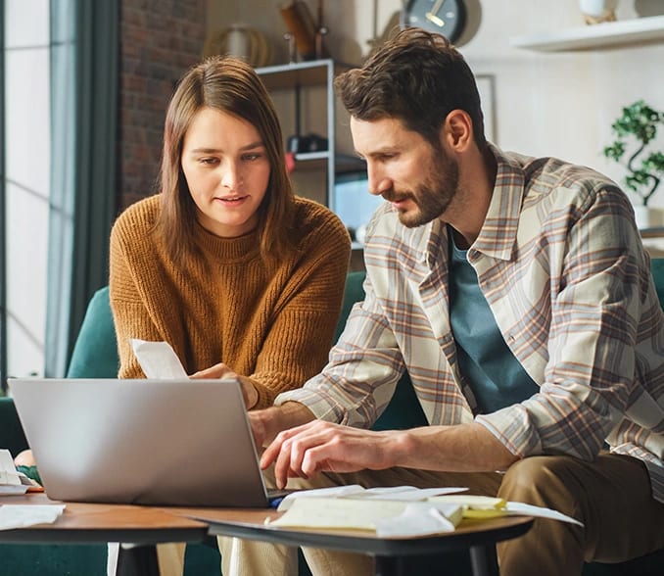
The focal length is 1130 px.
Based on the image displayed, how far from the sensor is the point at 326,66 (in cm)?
515

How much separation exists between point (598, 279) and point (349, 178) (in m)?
3.55

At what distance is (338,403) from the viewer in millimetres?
1921

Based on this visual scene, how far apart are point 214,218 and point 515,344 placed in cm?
78

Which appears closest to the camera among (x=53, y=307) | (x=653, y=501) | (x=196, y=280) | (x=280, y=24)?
(x=653, y=501)

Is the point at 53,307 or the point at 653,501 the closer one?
the point at 653,501

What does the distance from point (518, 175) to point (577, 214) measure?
15cm

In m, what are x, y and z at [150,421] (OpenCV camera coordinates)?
(-0.22, 0.16, 1.36)

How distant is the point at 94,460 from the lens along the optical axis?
1.42 meters

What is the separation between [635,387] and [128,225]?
3.77 feet

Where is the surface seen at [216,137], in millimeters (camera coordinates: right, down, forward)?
(-230, -300, 2246)

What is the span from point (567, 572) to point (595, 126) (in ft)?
11.7

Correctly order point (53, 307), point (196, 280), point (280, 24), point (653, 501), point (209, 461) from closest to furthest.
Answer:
1. point (209, 461)
2. point (653, 501)
3. point (196, 280)
4. point (53, 307)
5. point (280, 24)

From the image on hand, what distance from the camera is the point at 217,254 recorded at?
2.37 m

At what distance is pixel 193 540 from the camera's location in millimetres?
1237

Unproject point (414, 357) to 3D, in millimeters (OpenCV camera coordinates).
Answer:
(148, 123, 2010)

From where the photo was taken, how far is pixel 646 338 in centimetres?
178

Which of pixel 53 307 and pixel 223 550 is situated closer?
pixel 223 550

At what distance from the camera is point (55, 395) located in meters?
1.41

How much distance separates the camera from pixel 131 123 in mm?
5180

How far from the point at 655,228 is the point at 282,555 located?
3084 mm

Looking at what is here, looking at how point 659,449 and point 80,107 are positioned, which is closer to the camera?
point 659,449

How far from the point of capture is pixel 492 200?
184 cm
